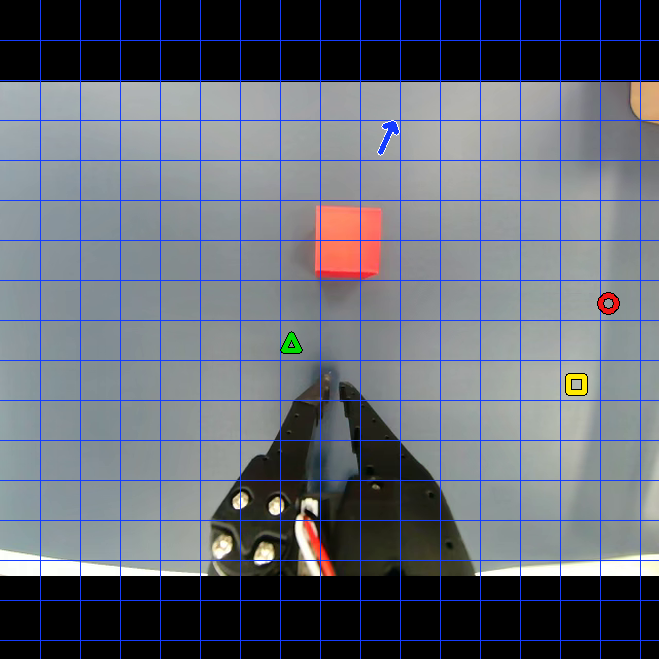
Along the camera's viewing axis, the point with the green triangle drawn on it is 152 millimetres out.
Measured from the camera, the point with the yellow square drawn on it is 155 millimetres away.
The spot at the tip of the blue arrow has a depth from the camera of 147 millimetres.
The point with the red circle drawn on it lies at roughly 153 millimetres from the camera.
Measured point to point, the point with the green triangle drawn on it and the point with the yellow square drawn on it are 177 millimetres apart.
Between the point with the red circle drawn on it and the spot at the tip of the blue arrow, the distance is 170 millimetres.
